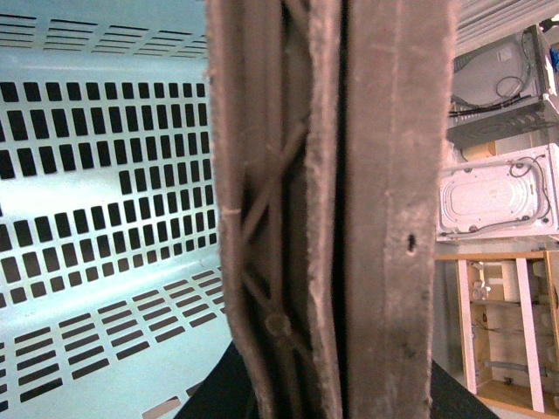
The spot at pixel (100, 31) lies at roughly 21.2 centimetres from the camera.
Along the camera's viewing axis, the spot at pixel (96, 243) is 29.8 centimetres out.
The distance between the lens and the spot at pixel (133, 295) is 32.5 centimetres.
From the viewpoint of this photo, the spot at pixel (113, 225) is 30.2 centimetres away.
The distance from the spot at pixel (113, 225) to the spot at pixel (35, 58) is 13.5 centimetres.
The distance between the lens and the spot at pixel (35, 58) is 23.4 centimetres.
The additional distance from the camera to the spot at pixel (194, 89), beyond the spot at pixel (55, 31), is 10.8 centimetres.
